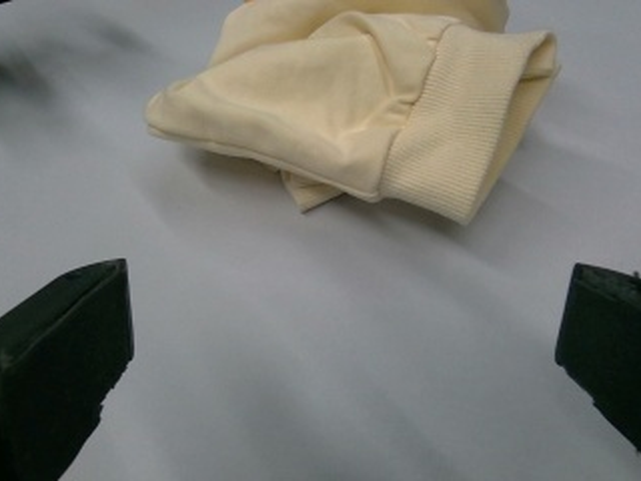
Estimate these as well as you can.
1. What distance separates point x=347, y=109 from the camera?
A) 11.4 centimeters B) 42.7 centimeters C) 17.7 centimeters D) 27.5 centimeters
C
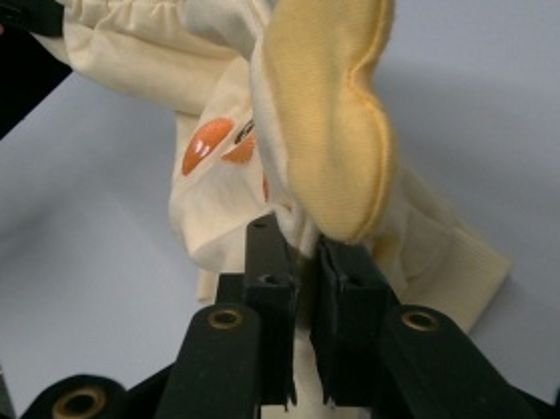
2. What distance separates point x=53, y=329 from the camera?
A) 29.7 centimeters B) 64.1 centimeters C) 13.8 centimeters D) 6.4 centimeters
A
